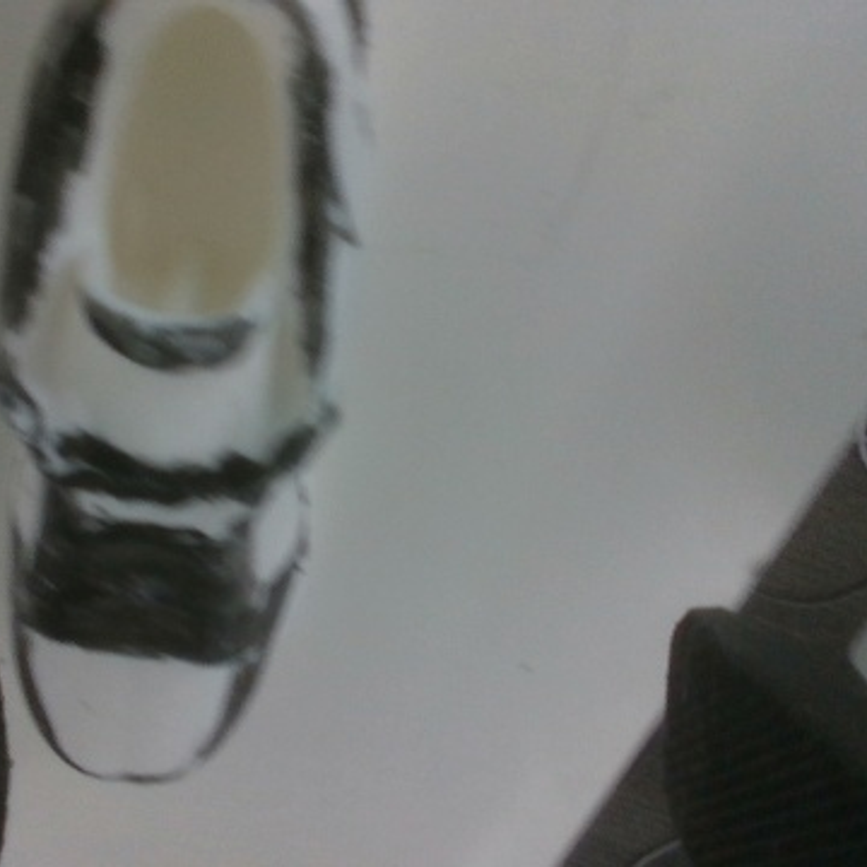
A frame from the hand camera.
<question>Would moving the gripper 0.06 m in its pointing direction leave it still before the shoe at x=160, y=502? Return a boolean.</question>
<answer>false</answer>
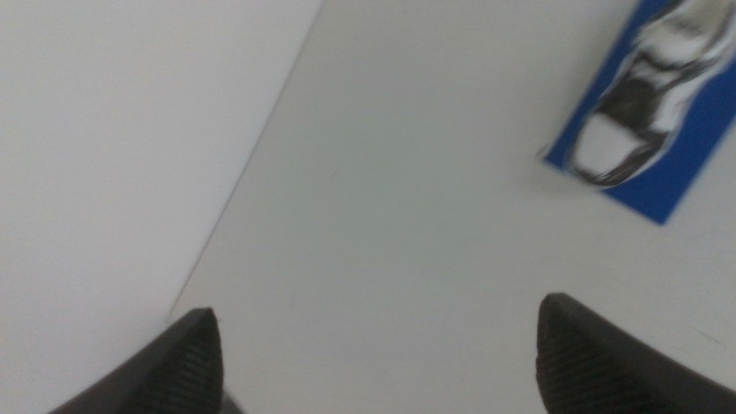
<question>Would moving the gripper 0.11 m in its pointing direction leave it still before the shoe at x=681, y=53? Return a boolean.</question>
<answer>true</answer>
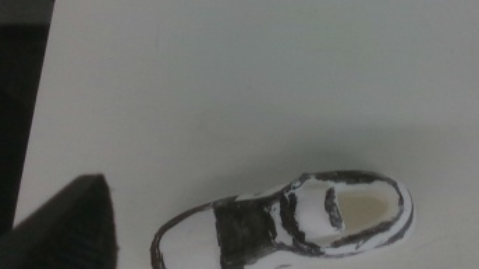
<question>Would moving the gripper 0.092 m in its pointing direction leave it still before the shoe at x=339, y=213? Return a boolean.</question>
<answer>true</answer>
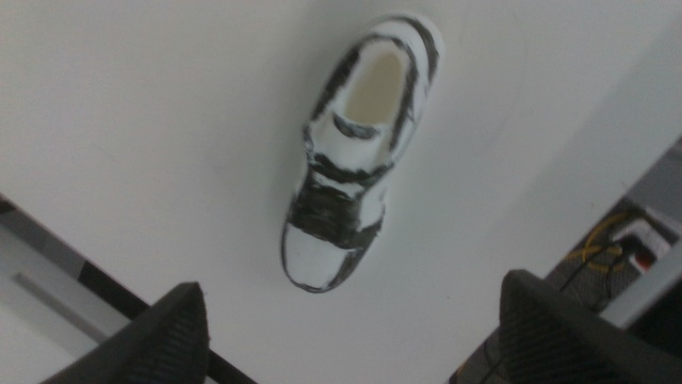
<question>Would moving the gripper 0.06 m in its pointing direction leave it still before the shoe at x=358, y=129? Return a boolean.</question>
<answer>true</answer>
